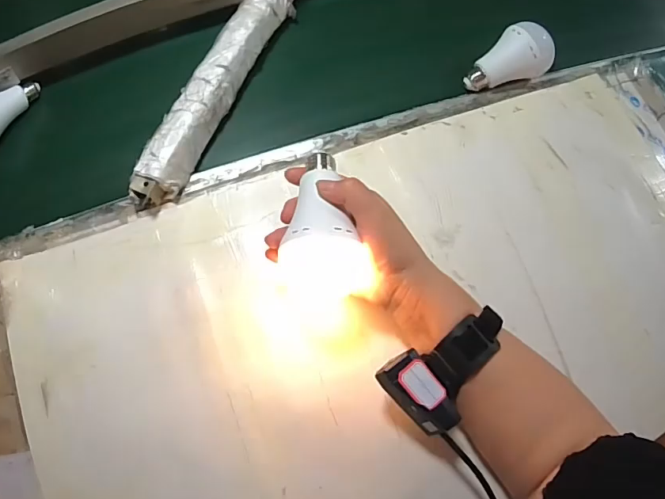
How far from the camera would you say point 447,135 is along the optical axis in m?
0.486

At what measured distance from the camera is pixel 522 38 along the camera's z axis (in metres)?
0.477

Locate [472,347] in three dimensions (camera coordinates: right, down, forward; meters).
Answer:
(0.105, 0.074, 0.349)

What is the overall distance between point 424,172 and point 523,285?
5.80 inches

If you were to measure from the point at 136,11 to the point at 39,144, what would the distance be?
20.1 cm

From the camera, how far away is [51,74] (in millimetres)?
514

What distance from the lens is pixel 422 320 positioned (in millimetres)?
374

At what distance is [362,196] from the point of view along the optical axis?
364 mm

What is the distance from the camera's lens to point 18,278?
412 mm

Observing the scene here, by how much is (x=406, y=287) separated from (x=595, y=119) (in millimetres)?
340

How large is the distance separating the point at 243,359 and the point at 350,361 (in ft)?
0.297

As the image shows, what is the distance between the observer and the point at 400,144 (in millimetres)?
483

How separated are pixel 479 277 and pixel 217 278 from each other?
0.240 metres

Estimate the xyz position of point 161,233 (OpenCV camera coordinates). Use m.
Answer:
(-0.162, -0.014, 0.441)

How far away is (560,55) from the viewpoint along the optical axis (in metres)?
0.543

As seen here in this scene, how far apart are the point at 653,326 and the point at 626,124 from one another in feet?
0.807

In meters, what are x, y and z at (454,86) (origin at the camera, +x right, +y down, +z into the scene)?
(0.153, -0.196, 0.561)

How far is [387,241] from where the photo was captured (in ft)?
1.202
